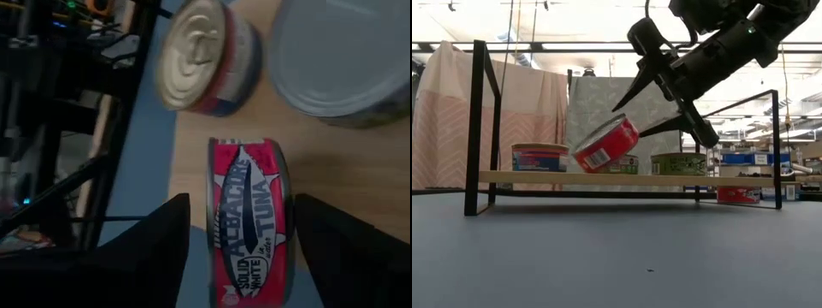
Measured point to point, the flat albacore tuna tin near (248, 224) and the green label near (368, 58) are 84 millimeters apart.
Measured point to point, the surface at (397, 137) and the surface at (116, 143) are 449 millimeters apart.
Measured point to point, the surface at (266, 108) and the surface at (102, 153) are 397 millimeters apart.
